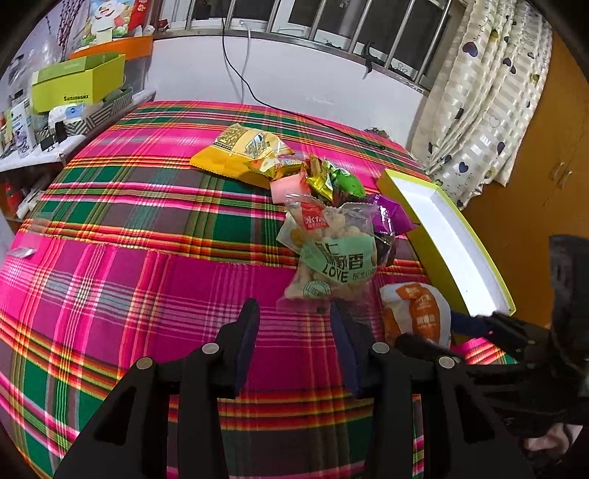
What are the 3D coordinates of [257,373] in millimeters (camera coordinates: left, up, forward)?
(25, -88, 140)

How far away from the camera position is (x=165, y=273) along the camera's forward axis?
0.168 m

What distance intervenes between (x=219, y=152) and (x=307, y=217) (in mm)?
151

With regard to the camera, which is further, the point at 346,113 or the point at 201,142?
the point at 346,113

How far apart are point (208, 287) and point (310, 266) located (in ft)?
0.275

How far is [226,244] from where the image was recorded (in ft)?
0.670

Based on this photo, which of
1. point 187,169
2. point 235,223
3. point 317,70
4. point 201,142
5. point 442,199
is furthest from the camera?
point 317,70

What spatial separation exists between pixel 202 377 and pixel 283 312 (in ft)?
0.386

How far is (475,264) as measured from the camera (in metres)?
0.291

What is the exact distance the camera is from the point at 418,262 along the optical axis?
0.257 metres

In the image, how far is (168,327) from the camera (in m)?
0.142

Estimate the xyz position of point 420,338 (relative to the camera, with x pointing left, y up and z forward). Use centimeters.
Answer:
(-8.8, -6.2, 12.9)

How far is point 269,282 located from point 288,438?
127 millimetres

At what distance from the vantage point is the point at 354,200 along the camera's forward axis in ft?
0.771

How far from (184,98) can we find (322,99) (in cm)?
49.1

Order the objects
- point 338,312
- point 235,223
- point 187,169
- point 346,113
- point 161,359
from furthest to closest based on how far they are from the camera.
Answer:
point 346,113
point 187,169
point 235,223
point 161,359
point 338,312

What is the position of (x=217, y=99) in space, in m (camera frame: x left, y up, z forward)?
(0.265, 0.518, 0.636)

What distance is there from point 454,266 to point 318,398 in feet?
0.884

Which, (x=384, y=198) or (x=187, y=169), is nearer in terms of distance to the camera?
(x=384, y=198)

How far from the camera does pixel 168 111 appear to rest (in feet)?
1.280

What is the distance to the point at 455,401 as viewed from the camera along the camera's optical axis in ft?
0.144

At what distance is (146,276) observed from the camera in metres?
0.161

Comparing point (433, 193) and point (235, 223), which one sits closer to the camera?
point (235, 223)
